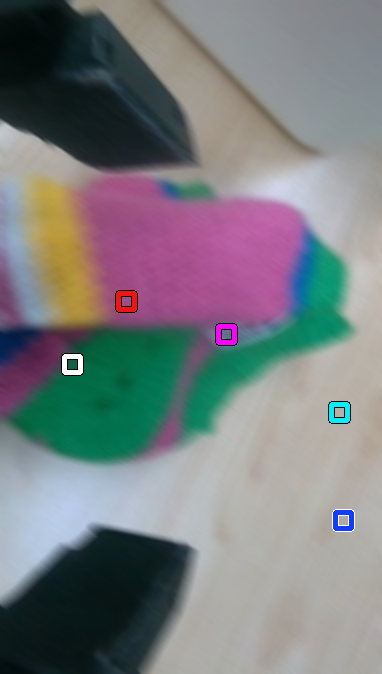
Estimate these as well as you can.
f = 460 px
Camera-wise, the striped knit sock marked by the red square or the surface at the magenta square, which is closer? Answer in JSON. {"estimate": "striped knit sock marked by the red square"}
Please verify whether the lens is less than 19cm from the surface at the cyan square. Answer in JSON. {"estimate": false}
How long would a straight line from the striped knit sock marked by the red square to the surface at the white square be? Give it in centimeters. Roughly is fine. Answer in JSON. {"estimate_cm": 4}
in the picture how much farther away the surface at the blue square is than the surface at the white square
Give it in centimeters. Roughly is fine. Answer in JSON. {"estimate_cm": 11}
